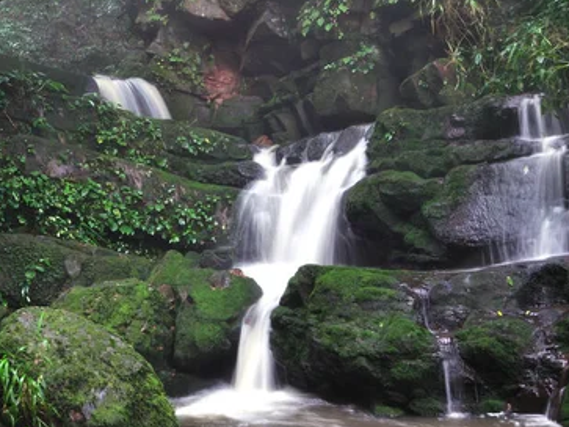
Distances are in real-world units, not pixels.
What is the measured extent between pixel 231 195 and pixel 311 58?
5.43 metres

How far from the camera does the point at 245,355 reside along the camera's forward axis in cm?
844

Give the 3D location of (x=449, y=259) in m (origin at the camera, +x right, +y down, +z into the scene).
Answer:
(2.24, 0.63, 9.15)

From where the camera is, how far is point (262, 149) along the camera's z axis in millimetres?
14414

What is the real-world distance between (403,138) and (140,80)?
306 inches

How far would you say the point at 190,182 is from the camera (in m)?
12.0

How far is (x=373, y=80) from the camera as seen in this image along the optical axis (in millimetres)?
14382

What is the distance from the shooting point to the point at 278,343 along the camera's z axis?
8.09 meters

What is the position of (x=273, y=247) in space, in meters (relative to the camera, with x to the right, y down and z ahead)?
(-0.19, 0.57, 11.50)

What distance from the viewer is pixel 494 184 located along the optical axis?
357 inches

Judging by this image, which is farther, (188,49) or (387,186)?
(188,49)

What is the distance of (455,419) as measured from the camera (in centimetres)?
657

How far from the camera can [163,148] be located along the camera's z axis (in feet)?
42.8

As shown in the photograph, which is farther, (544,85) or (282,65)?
(282,65)

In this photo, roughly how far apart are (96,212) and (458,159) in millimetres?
5768

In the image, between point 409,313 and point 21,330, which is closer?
point 21,330

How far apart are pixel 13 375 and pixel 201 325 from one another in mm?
3593

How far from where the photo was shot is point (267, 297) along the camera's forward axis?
9.18m

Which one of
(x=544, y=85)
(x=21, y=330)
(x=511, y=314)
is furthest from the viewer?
(x=544, y=85)

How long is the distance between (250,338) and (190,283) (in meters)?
1.17

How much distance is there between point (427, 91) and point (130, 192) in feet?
19.4

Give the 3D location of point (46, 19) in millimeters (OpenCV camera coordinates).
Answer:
(-7348, -5976, 20720)

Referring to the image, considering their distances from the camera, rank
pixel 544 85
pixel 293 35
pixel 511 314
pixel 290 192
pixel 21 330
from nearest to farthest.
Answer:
pixel 21 330 < pixel 511 314 < pixel 544 85 < pixel 290 192 < pixel 293 35
